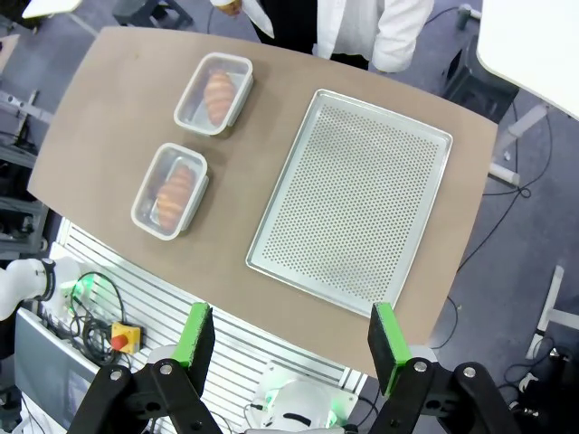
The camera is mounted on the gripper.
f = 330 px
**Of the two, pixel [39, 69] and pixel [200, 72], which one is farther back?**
pixel [39, 69]

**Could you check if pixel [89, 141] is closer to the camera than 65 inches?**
yes

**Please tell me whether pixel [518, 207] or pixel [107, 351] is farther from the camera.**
pixel [518, 207]

